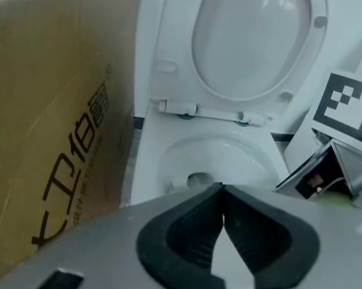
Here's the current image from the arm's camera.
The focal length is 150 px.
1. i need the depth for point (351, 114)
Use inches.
2.9 inches.
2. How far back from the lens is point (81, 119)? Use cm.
25.3 centimetres.
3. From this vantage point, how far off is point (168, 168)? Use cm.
39.4 centimetres.
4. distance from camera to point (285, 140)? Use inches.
36.0 inches.
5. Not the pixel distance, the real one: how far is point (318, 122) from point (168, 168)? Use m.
0.342 metres.
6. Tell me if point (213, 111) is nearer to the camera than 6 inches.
No.
